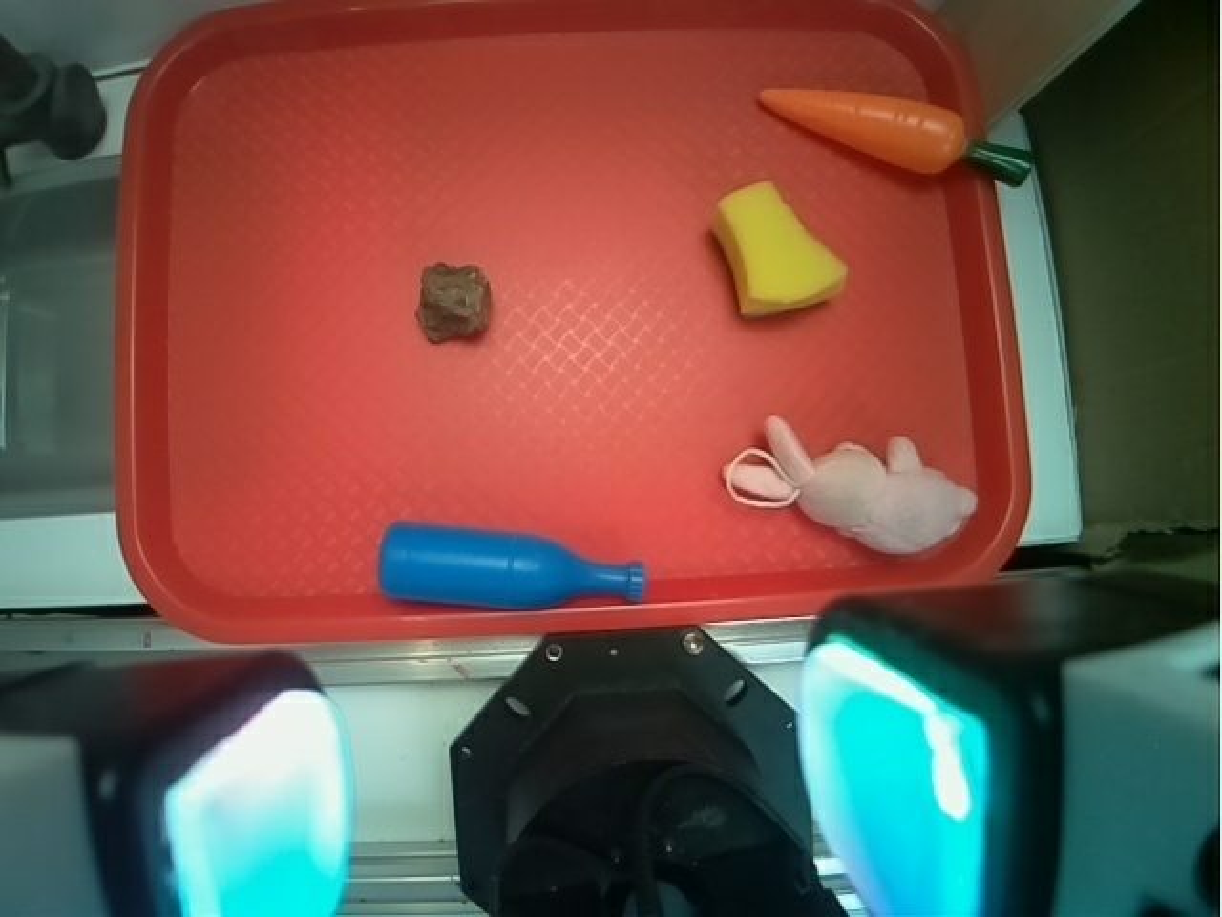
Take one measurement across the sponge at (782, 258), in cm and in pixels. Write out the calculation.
Actual size ≈ 6.3 cm
Endpoints: (758, 184), (799, 307)
Apparent size = √((799 - 758)² + (307 - 184)²) = 130 px
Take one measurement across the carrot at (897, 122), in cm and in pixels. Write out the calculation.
Actual size ≈ 3.2 cm
Endpoints: (887, 163), (904, 99)
Apparent size = √((904 - 887)² + (163 - 99)²) = 66 px
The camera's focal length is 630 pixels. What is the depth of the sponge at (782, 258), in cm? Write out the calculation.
Depth = focal length × actual size / apparent size = 630 × 6.3 / 130 = 30.5 cm
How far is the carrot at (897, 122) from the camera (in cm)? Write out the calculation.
Depth = focal length × actual size / apparent size = 630 × 3.2 / 66 = 30.5 cm
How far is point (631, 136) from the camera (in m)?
0.313
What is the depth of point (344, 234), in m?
0.310
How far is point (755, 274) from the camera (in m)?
0.292
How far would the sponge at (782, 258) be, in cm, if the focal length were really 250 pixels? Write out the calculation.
Depth = focal length × actual size / apparent size = 250 × 6.3 / 130 = 12.1 cm
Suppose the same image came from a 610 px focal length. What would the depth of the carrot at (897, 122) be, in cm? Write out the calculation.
Depth = focal length × actual size / apparent size = 610 × 3.2 / 66 = 29.6 cm
